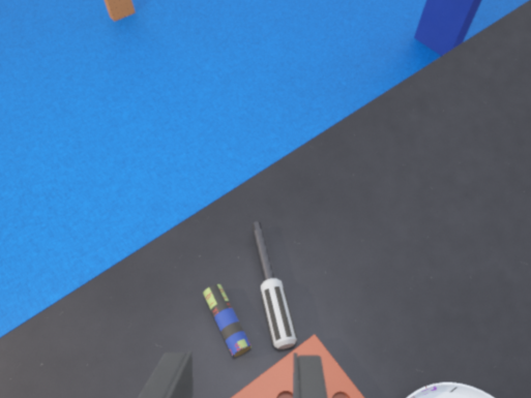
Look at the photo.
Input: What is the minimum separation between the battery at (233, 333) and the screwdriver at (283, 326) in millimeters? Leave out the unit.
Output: 18
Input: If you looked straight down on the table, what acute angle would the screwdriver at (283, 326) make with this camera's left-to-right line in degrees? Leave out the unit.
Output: 77
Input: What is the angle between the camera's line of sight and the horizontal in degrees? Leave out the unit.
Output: 56
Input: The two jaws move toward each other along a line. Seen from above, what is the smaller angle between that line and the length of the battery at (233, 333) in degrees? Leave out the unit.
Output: 60
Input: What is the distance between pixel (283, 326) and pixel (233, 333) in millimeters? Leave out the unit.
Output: 44
